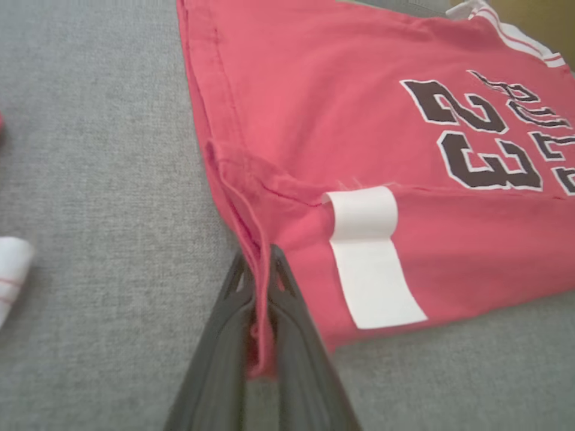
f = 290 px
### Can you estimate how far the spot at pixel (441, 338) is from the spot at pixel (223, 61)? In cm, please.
17.8 centimetres

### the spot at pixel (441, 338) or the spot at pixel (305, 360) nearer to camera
the spot at pixel (305, 360)

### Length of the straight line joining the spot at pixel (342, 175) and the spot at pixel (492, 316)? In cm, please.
9.6 centimetres

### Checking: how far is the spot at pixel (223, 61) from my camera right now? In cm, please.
16.7 centimetres

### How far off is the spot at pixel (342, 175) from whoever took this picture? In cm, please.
14.5 centimetres

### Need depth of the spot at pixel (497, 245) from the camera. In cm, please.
14.2 centimetres

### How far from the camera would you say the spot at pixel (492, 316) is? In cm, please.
14.1 centimetres

